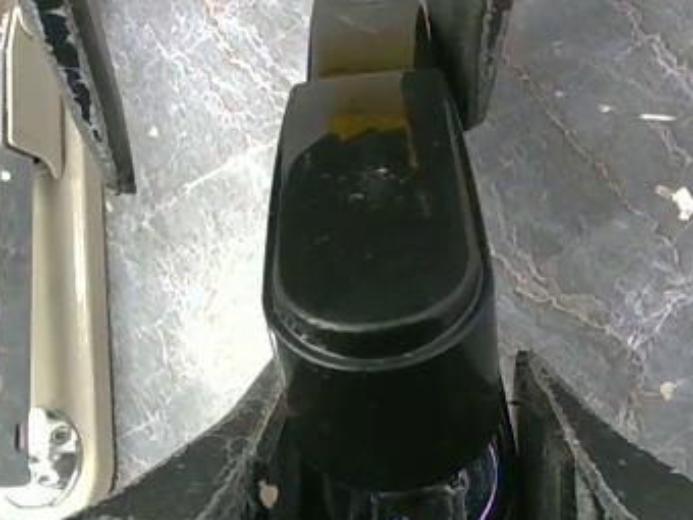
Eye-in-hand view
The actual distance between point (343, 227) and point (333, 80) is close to four centimetres.
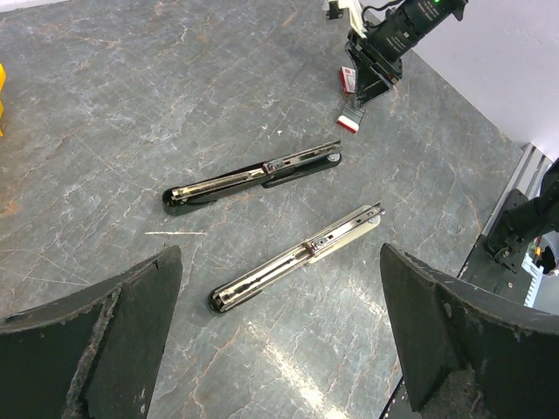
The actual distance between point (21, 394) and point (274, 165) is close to forty-two centimetres.
